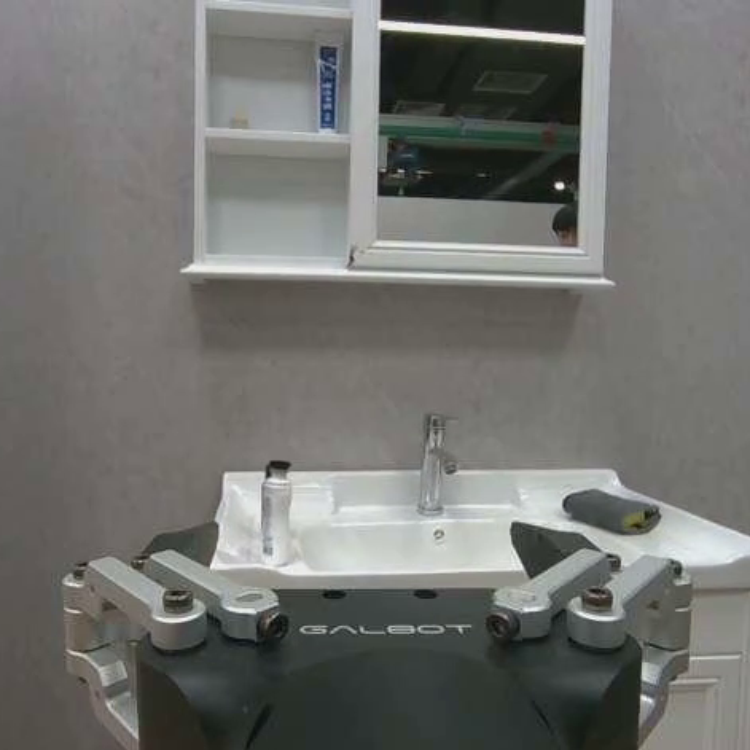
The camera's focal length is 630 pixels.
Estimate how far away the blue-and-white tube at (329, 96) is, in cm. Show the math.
Physical size ≈ 18.0 cm
Opposite edges: (329, 34), (329, 132)
Size in pixels = 132 - 34 = 98 px
Distance = focal length · physical size / size in pixels = 630 · 18.0 / 98 = 115.7 cm
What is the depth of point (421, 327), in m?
1.268
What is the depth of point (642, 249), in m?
1.302
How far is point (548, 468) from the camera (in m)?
1.315
